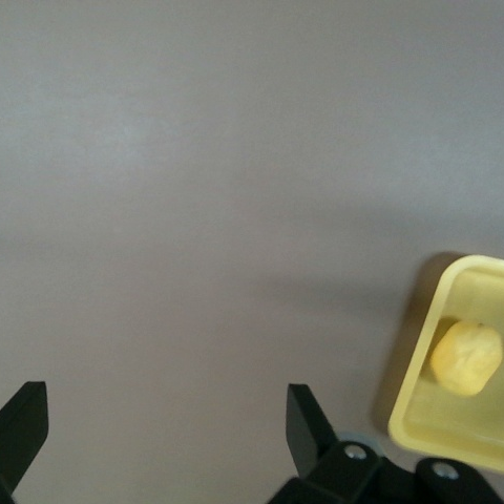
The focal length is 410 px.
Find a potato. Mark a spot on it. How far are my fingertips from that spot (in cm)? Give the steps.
Where the fingertips would meet: at (167, 410), depth ≈ 16.4 cm
Potato: at (466, 357), depth ≈ 46.3 cm
Ahead = object depth - fingertip depth = 46.3 - 16.4 = 29.9 cm
Right of the fingertips ≈ 32.4 cm
Down from the fingertips ≈ 5.4 cm
Distance = √(ahead² + right² + down²) = √(29.9² + 32.4² + 5.4²) = 44.4 cm
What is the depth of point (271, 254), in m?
0.51
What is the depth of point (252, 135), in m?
0.49
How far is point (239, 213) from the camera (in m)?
0.51
